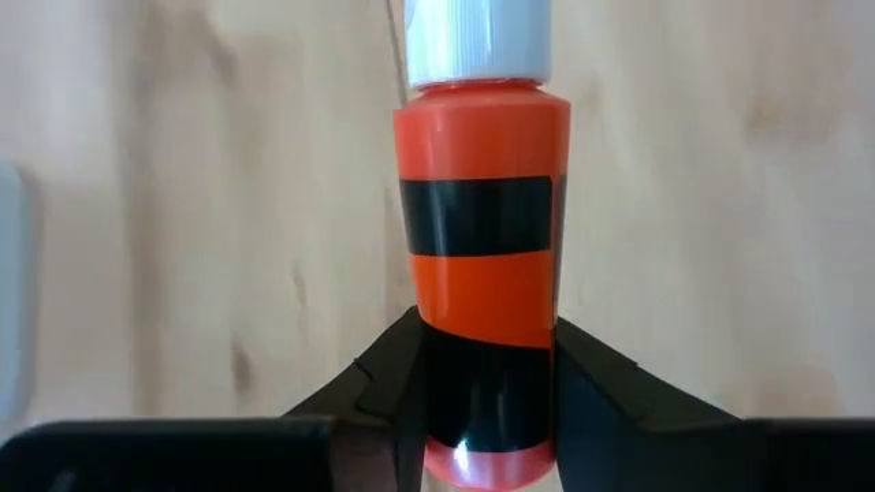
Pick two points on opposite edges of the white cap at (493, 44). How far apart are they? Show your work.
Physical size ~ 2.5 cm
Edges: (406, 44), (550, 44)
Size in the image = 550 - 406 = 144 px
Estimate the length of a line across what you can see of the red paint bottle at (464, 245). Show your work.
Physical size ~ 2.8 cm
Edges: (409, 245), (559, 245)
Size in the image = 559 - 409 = 150 px
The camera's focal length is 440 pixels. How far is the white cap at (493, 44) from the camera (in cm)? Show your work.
Distance = focal length * physical size / size in the image = 440 * 2.5 / 144 = 7.6 cm
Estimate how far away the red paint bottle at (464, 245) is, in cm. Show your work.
Distance = focal length * physical size / size in the image = 440 * 2.8 / 150 = 8.2 cm
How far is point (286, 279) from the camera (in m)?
0.180
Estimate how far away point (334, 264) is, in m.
0.180
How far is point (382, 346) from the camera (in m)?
0.083
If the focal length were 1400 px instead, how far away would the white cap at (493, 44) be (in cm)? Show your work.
Distance = focal length * physical size / size in the image = 1400 * 2.5 / 144 = 24.3 cm
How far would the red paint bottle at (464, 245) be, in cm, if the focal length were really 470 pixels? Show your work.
Distance = focal length * physical size / size in the image = 470 * 2.8 / 150 = 8.8 cm
